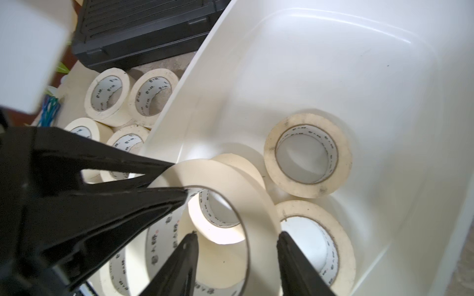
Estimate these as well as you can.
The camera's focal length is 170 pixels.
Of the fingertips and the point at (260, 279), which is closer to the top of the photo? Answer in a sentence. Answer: The fingertips are nearer the top of the photo than the point at (260, 279).
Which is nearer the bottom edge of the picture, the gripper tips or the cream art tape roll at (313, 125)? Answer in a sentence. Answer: The gripper tips are nearer the bottom of the picture than the cream art tape roll at (313, 125).
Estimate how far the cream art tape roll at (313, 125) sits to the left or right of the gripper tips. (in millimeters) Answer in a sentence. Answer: I need to move sideways to line up with the cream art tape roll at (313, 125), and the move is 109 millimeters to the right.
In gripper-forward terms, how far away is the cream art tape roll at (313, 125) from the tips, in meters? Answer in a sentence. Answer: Only counting the approach direction, the cream art tape roll at (313, 125) is forward of the fingertip plane by 0.163 meters.
